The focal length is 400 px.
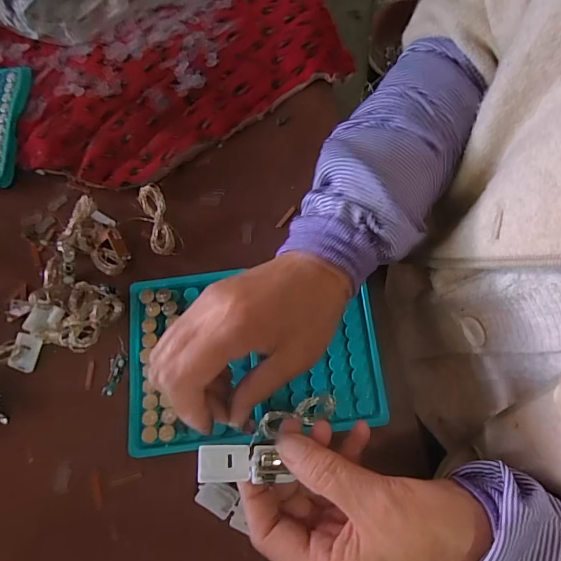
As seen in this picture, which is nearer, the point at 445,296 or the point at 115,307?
the point at 445,296

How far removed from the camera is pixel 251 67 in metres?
0.418

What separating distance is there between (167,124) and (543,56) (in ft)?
0.988

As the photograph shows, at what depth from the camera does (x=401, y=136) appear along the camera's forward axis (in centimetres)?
27.5

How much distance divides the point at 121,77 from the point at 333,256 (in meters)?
0.310

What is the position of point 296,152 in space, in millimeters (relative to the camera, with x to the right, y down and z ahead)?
(18, -113, 379)

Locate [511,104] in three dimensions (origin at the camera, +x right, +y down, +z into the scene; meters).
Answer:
(0.142, -0.106, 0.244)

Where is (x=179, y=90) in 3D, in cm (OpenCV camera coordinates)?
(-9.1, -17.6, 41.6)

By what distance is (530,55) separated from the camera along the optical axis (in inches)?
8.58

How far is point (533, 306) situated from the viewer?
0.235 metres

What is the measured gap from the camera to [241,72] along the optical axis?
41.7cm

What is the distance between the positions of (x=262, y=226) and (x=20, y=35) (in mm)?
320

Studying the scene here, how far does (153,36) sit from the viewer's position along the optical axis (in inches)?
17.42

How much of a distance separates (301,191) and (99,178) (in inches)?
6.91

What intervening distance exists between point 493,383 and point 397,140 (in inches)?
7.59

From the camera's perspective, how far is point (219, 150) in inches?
15.32

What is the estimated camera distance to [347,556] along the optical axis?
0.187 meters

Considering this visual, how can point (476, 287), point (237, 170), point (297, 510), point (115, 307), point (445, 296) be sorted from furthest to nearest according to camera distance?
point (237, 170) > point (115, 307) > point (445, 296) > point (476, 287) > point (297, 510)

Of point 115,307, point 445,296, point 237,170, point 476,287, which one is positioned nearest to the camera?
point 476,287

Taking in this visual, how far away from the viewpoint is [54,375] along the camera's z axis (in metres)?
0.328

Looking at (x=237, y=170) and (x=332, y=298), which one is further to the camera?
(x=237, y=170)

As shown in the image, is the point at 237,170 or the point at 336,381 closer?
the point at 336,381

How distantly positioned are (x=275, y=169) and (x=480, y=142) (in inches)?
6.75
